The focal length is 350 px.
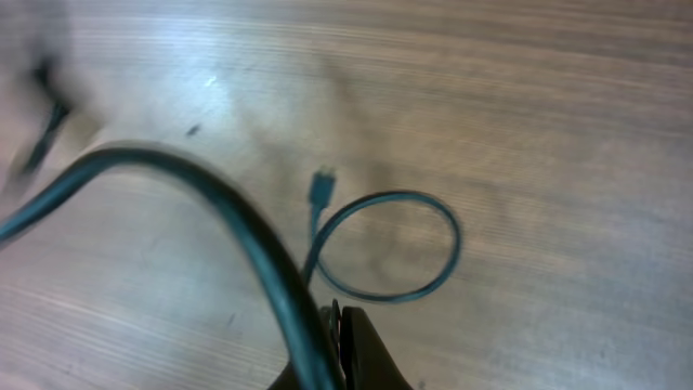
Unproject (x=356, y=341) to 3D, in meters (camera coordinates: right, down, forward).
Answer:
(0.003, 0.030, 0.071)

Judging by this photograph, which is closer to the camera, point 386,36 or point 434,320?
point 386,36

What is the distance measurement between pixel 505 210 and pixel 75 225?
39.2cm

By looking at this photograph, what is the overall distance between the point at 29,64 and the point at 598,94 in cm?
47.4

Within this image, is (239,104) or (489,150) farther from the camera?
(239,104)

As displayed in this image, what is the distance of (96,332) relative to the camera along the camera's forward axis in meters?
0.358

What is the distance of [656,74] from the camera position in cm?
22.3

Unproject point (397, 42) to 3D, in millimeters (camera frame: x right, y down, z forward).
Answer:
(40, -110, 253)

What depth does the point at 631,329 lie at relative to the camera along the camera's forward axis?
250mm

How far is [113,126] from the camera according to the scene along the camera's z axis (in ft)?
1.034

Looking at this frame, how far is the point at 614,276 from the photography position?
247 millimetres

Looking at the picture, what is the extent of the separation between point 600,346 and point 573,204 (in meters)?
0.109

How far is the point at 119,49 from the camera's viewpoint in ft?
0.989

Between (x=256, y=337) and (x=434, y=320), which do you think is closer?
(x=434, y=320)

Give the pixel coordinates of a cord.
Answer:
[217,195]

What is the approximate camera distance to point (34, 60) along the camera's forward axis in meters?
0.322

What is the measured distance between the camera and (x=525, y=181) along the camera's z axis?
0.249 metres

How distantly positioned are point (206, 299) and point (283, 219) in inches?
4.40
